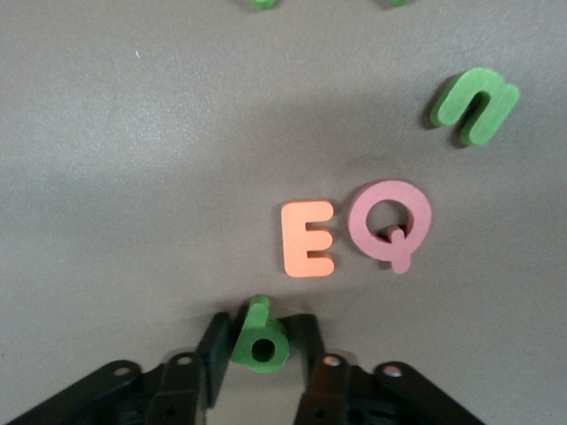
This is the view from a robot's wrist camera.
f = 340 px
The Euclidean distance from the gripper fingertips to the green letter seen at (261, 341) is 0.012 meters.
